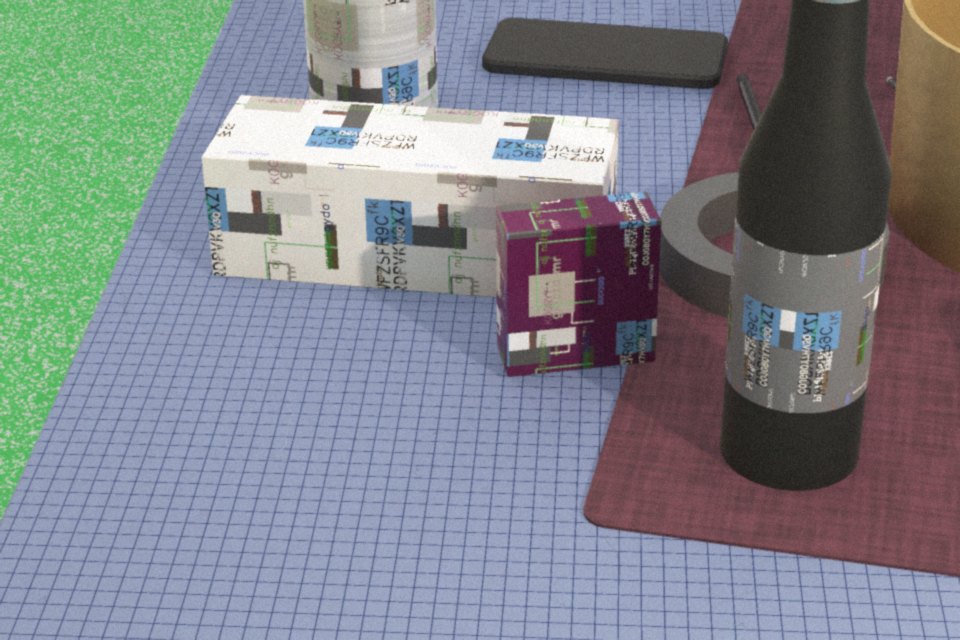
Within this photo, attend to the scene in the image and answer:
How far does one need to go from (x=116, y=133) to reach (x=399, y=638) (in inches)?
77.74

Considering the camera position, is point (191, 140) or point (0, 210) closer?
point (191, 140)

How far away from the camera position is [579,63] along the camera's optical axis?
115.8cm

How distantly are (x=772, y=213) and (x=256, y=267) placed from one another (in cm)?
31.2

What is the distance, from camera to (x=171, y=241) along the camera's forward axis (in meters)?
1.001

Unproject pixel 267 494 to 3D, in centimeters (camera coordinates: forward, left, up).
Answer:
(81.7, 9.0, -7.4)

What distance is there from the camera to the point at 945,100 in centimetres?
92.9

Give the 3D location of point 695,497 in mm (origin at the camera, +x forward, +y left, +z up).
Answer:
(809, -91, -75)

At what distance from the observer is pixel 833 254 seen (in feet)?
2.464

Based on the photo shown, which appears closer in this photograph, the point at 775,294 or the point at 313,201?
the point at 775,294

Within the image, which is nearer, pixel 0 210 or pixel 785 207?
pixel 785 207

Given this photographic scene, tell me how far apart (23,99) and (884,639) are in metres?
2.178

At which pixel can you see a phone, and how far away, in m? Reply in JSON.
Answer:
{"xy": [606, 53], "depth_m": 1.170}

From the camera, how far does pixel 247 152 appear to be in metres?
0.937

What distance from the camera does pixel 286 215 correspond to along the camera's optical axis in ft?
3.097

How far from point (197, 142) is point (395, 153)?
20.3cm

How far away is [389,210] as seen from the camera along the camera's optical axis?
36.72 inches

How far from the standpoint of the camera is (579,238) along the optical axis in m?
0.853
